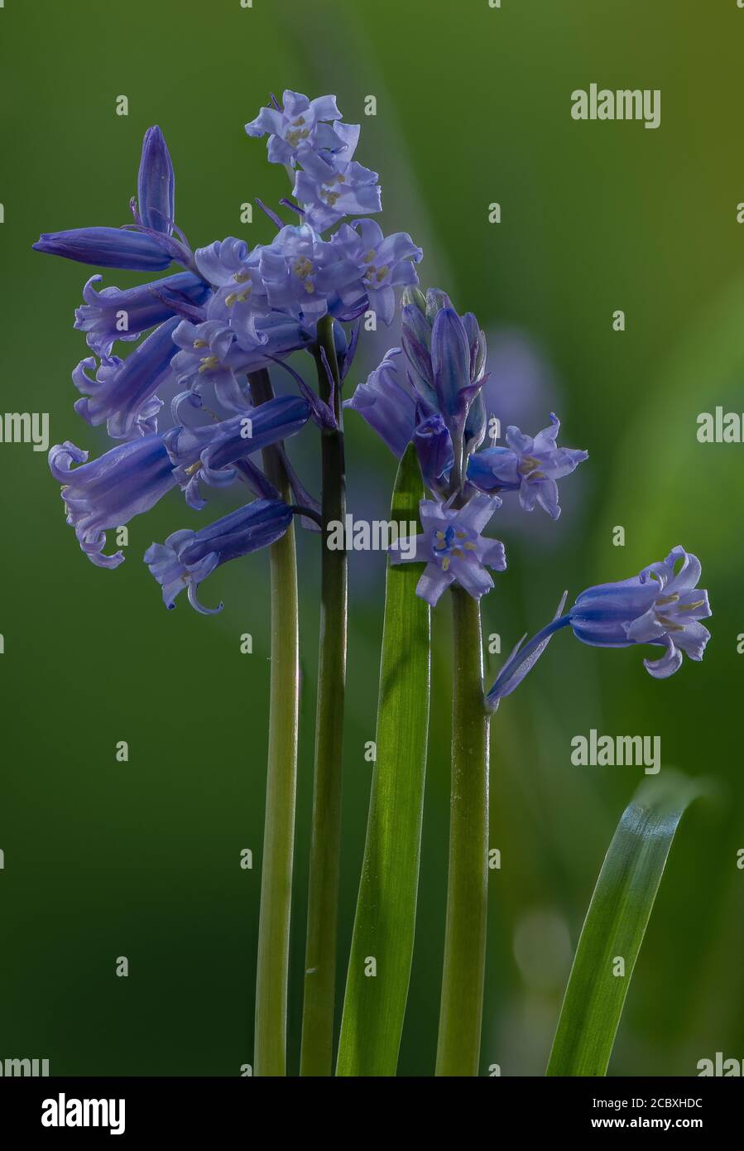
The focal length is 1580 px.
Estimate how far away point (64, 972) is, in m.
0.281
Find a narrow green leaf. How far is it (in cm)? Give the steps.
Location: (392, 818)
Edge pixels: (374, 1071), (410, 445)
Apparent span = √((410 - 374)² + (1071 - 445)²) = 627 px
Real span ≈ 8.3 cm
Depth = focal length · real span / apparent span = 1580 · 8.3 / 627 = 20.9 cm
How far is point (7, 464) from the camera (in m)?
0.289
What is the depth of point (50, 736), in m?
0.281
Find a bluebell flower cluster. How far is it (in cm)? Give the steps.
Location: (218, 339)
Edge pixels: (107, 565), (333, 100)
Apparent span = √((333 - 107)² + (565 - 100)²) = 517 px
Real span ≈ 6.5 cm
Depth = focal length · real span / apparent span = 1580 · 6.5 / 517 = 19.9 cm
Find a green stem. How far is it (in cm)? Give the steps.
Location: (324, 748)
Edge pixels: (318, 1071), (329, 316)
Apparent span = √((329 - 318)² + (1071 - 316)²) = 755 px
Real span ≈ 9.6 cm
Depth = focal length · real span / apparent span = 1580 · 9.6 / 755 = 20.1 cm
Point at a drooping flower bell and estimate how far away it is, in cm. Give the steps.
Location: (626, 619)
Edge pixels: (487, 698), (705, 592)
Apparent span = √((705 - 487)² + (698 - 592)²) = 242 px
Real span ≈ 3.2 cm
Depth = focal length · real span / apparent span = 1580 · 3.2 / 242 = 20.9 cm
